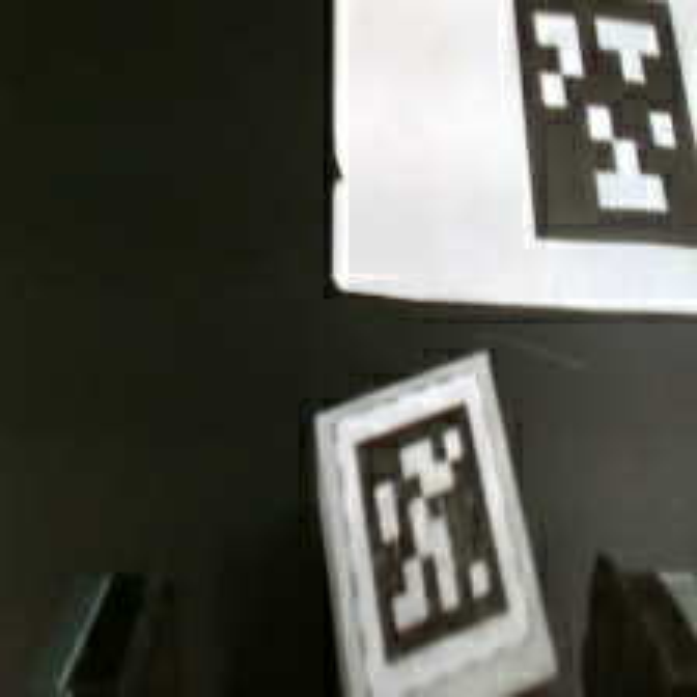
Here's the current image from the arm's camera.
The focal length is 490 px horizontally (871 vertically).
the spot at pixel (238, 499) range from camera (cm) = 10.7
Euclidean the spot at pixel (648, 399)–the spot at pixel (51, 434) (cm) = 13.7
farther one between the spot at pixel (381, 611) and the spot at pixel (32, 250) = spot at pixel (32, 250)
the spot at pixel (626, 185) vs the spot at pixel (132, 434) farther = spot at pixel (626, 185)
